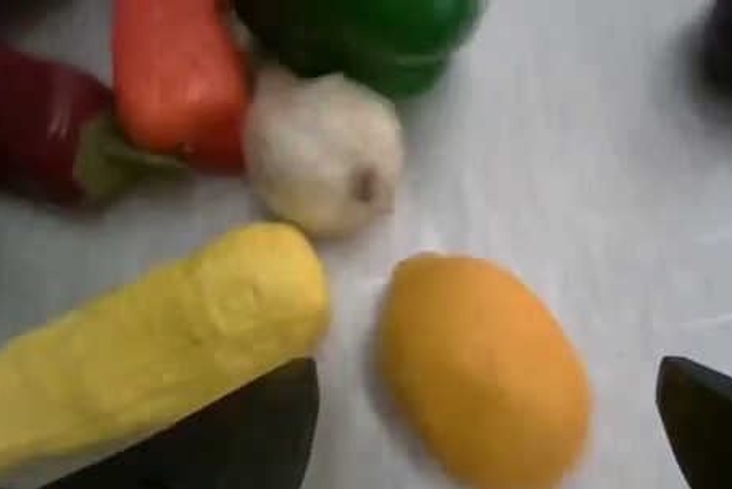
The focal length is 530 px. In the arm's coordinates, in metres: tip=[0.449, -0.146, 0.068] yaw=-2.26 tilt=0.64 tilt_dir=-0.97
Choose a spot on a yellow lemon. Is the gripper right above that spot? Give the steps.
Yellow lemon: pixel (481, 371)
Spot straight below the gripper: (458, 393)
Error right in the image ≈ 0.005 m
Error up in the image ≈ 0.005 m
Image right, in the arm's axes = (cos(yaw), sin(yaw)) = (cos(-2.26), sin(-2.26)) = (-0.636, -0.772)
Image up, in the arm's axes = (-sin(yaw), cos(yaw)) = (0.772, -0.636)
Move = error right · image right + error up · image up = 0.005 · (-0.636, -0.772) + 0.005 · (0.772, -0.636) = (0.001, -0.007) m
Goal = tip + move = (0.449, -0.146) + (0.001, -0.007) = (0.450, -0.153) m
Length of the move = √(0.001² + (-0.007)²) = 0.007 m
Lined up (within 0.02 m)? 0.007 < 0.02, so yes
